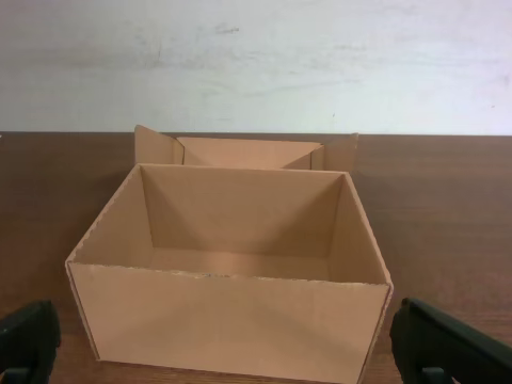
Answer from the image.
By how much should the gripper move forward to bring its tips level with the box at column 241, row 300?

90 mm.

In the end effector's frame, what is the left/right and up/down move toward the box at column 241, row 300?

Right: 7 mm; down: 79 mm.

